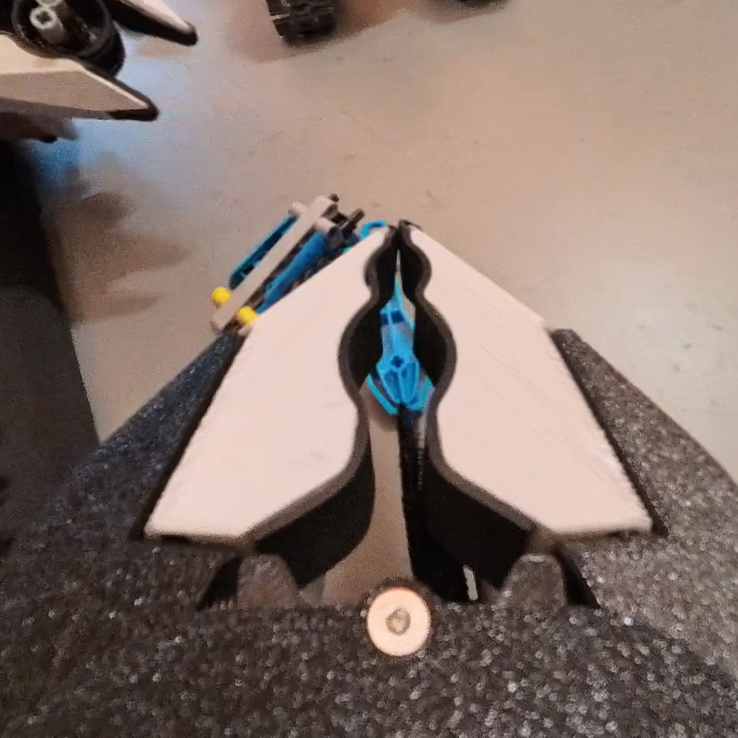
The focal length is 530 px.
Operator: Can you tell how far the surface at <534, 340> is from the camera? Use cm. Tell me briefly.
Robot: The depth is 9.2 cm.
Operator: The surface at <375, 139> — depth? Use cm. Tell me briefly.
Robot: That's 26.4 cm.
Operator: Estimate how far the surface at <513, 45> lies from the surface at <318, 566> in the physical scene. Use cm. Tell me briefly.
Robot: About 31.0 cm, straight-line.
